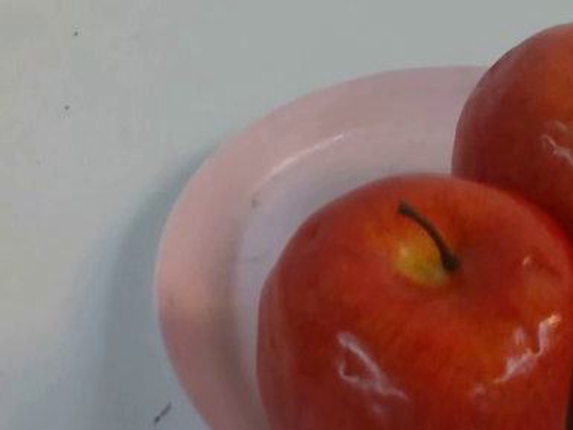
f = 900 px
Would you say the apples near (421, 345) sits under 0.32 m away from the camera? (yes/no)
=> yes
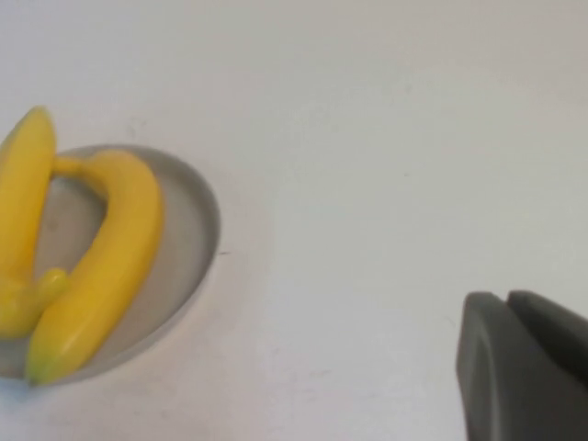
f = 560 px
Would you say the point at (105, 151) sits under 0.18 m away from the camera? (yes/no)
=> no
